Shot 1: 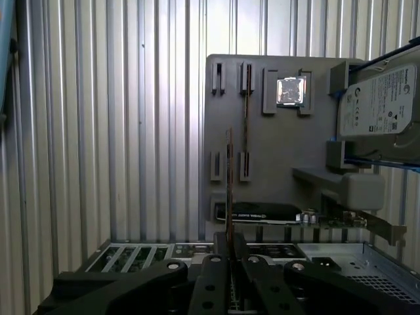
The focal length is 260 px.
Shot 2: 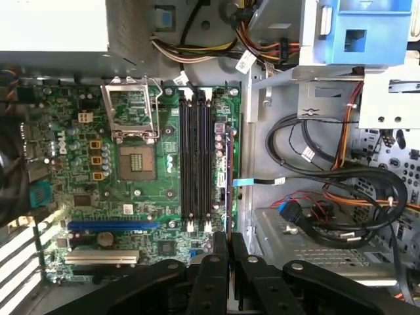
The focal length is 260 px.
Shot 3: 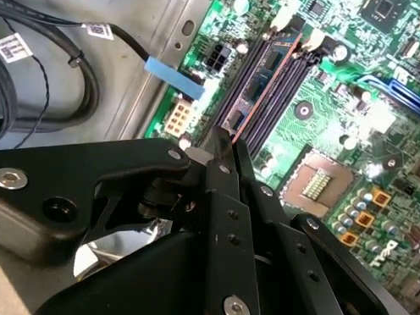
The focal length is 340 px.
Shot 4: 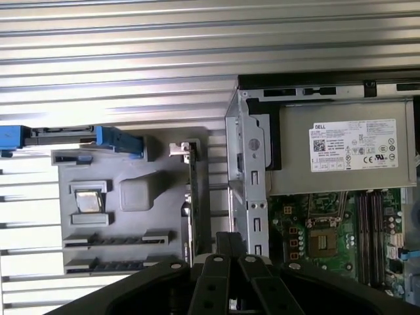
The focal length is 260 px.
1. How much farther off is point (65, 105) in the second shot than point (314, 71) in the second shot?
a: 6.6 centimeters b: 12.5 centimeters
b: 12.5 centimeters
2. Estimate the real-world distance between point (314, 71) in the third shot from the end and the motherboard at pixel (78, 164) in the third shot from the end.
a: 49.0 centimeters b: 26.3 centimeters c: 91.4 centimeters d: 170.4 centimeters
b: 26.3 centimeters
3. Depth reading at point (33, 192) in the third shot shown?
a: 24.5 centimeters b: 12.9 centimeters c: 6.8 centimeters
c: 6.8 centimeters
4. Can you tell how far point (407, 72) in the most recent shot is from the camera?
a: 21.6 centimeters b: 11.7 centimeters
a: 21.6 centimeters
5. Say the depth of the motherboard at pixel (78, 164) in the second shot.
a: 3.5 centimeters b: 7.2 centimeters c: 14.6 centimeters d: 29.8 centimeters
d: 29.8 centimeters
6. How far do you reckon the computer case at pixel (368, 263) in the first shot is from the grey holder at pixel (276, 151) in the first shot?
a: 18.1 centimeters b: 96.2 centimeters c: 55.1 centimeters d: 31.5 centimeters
a: 18.1 centimeters
